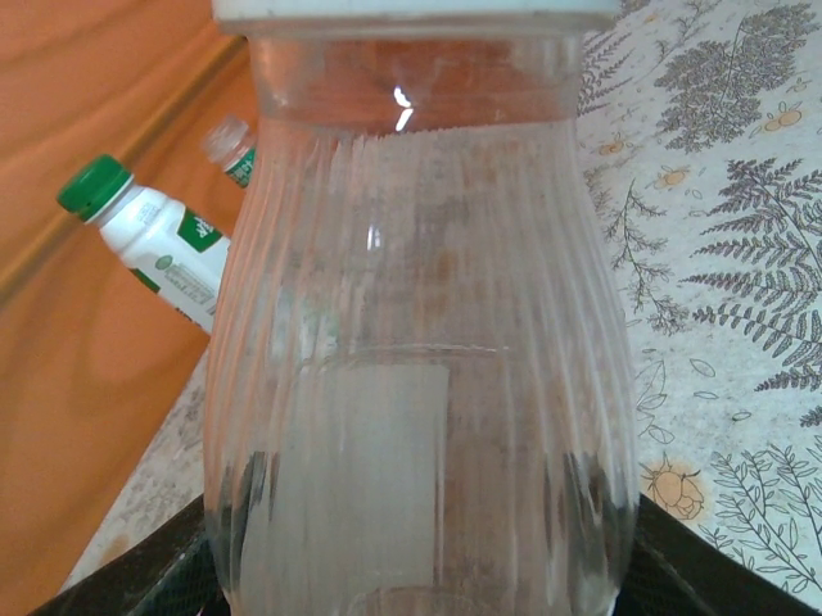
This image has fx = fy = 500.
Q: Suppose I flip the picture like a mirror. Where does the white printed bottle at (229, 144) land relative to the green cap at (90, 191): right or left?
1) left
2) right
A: 1
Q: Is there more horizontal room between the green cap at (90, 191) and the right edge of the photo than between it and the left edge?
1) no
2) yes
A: 2
